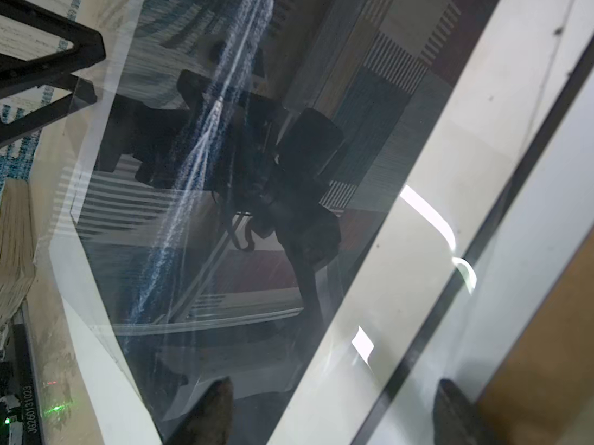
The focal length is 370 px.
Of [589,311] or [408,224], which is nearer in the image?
[589,311]

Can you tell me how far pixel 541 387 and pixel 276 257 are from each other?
0.302 feet

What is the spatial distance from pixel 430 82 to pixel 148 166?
17.8 cm

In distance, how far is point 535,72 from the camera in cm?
8.1

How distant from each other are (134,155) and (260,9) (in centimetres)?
13.1

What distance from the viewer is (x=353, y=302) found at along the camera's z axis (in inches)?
4.57

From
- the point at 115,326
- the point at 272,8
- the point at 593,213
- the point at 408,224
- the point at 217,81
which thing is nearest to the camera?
the point at 593,213

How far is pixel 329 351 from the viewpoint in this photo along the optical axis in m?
0.122

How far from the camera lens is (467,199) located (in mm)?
92

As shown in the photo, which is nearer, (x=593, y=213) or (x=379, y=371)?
(x=593, y=213)

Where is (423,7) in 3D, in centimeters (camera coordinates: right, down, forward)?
(3.8, -6.0, 10.2)

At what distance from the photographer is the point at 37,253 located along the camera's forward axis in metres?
0.398

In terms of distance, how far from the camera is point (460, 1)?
94mm

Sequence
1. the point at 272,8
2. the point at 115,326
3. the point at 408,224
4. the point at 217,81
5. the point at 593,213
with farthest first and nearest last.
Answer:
the point at 115,326
the point at 217,81
the point at 272,8
the point at 408,224
the point at 593,213

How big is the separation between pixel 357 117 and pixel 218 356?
0.111 metres

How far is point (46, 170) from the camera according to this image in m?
0.403

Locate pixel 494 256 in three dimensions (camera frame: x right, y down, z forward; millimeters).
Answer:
(49, 8, 87)

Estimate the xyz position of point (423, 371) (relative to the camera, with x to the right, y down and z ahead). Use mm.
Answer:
(35, 38, 100)

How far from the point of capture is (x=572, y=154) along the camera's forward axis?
0.076 metres

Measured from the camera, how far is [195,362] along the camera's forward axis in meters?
0.177

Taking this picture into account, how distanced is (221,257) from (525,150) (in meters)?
0.127

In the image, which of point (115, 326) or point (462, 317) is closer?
point (462, 317)

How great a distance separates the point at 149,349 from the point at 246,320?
0.083 m
